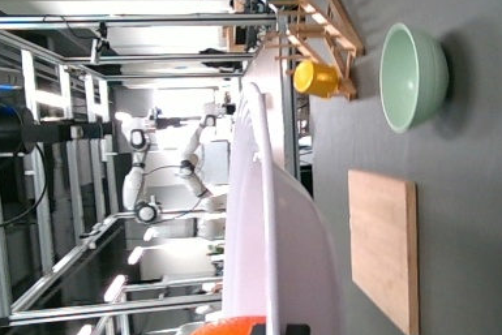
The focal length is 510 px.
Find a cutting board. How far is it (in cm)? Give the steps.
Location: (382, 201)
Endpoints: (382, 176), (384, 314)
Span in the image = √((384 − 382)² + (314 − 176)²) = 138 px
Physical span ≈ 24.2 cm
Depth = focal length × physical span ÷ span in the image = 510 × 24.2 ÷ 138 = 89.4 cm
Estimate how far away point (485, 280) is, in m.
0.57
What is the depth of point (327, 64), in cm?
116.4
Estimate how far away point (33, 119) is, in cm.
74.5
